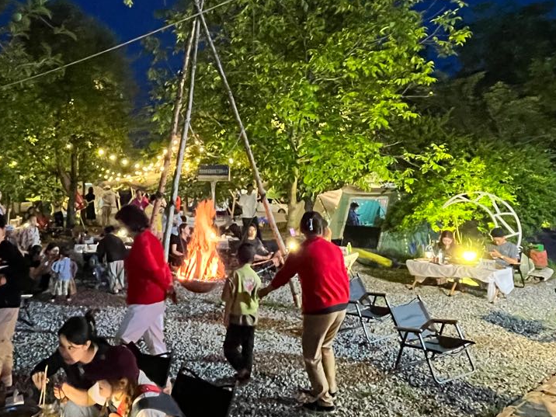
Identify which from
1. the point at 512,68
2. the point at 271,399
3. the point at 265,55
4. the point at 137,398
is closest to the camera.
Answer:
the point at 137,398

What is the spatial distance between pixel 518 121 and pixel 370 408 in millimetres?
16511

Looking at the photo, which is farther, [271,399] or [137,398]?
[271,399]

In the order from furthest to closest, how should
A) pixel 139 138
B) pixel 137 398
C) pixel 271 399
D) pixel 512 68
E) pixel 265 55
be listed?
pixel 512 68 → pixel 139 138 → pixel 265 55 → pixel 271 399 → pixel 137 398

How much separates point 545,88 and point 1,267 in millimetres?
21472

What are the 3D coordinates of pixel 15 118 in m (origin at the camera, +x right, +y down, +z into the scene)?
(-7.85, -2.69, 14.73)

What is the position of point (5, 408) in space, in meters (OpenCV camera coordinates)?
(-1.89, 1.38, 3.51)

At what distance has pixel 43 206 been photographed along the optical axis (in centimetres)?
2255

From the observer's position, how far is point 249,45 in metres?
13.8

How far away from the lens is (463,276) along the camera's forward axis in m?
12.7

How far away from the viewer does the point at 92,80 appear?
66.7 feet

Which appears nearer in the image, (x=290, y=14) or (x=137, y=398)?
(x=137, y=398)

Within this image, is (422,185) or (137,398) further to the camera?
(422,185)

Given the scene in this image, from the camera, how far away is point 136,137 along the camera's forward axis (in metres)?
22.1

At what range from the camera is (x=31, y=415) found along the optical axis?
3368mm

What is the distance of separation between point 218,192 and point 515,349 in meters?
14.1

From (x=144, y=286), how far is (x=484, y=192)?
1070cm

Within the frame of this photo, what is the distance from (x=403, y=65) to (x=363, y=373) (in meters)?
9.03

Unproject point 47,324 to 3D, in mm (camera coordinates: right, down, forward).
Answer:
(-4000, 1988, 8827)

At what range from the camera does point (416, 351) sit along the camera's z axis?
8588mm

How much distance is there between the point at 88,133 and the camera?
800 inches

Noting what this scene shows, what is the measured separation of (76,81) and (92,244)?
29.6ft

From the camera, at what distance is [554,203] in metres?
17.4
